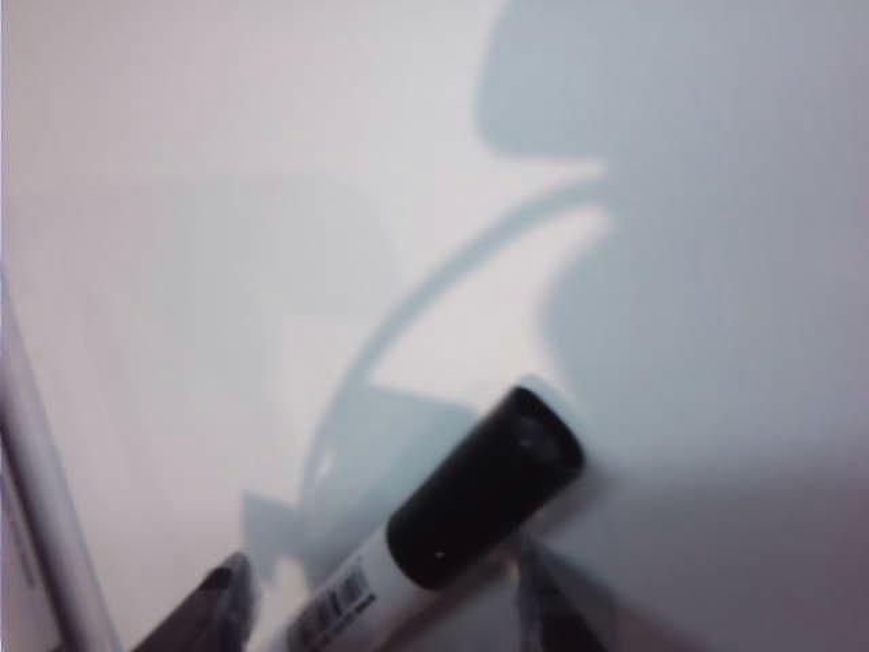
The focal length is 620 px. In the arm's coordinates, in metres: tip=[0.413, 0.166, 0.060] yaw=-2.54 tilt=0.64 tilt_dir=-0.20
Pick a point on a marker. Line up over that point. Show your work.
Marker: at (520, 454)
Where the gripper would land: (402, 550)
Gap right in the image ≈ 0.019 m
Gap up in the image ≈ 0.019 m
Image right, in the arm's axes = (cos(yaw), sin(yaw)) = (cos(-2.54), sin(-2.54)) = (-0.824, -0.566)
Image up, in the arm's axes = (-sin(yaw), cos(yaw)) = (0.566, -0.824)
Move = gap right × image right + gap up × image up = 0.019 × (-0.824, -0.566) + 0.019 × (0.566, -0.824) = (-0.005, -0.026) m
New position = tip + move = (0.413, 0.166) + (-0.005, -0.026) = (0.408, 0.140) m
Distance to move = √((-0.005)² + (-0.026)²) = 0.026 m
Already lined up (within 0.02 m)? 0.026 ≥ 0.02, so no
